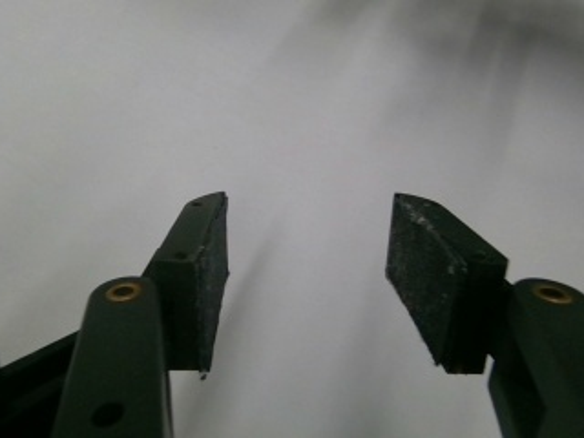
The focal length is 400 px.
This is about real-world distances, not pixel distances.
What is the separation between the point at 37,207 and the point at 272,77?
125 mm

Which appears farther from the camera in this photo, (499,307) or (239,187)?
(239,187)

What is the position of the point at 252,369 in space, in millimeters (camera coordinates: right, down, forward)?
(-14, 54, 143)

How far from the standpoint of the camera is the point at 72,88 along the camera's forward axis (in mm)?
175

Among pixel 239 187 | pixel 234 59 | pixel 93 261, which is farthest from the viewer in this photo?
pixel 234 59

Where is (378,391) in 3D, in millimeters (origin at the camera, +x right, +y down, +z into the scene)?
(32, 65, 150)

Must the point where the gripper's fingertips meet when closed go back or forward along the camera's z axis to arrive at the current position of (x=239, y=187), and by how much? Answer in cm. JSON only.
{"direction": "forward", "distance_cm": 6.1}

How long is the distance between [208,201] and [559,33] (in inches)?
11.53

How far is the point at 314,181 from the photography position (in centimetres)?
18.3

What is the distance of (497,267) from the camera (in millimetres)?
78

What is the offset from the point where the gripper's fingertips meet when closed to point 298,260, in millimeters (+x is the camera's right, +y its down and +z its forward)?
(-1, 15, 53)

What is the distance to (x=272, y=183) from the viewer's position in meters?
0.18

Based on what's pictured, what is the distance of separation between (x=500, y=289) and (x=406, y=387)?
0.09 meters

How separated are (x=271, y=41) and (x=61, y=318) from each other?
0.17m

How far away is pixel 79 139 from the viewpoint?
16.5 centimetres

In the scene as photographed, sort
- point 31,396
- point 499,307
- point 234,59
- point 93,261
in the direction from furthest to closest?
point 234,59 → point 93,261 → point 499,307 → point 31,396

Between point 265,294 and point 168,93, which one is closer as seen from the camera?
point 265,294

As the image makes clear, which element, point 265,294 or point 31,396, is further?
point 265,294

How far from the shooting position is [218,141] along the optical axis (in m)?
0.18

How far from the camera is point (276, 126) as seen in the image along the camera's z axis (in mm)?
191

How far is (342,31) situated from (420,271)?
0.591 ft

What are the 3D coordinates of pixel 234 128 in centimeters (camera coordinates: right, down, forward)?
(-2.7, -4.2, 18.5)

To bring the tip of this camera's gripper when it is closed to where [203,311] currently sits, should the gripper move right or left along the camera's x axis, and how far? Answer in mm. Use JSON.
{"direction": "left", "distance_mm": 21}

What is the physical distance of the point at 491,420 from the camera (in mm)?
154

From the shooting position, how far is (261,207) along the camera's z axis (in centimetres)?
17.1

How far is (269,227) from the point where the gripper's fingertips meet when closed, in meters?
0.06

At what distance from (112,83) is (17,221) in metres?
0.08
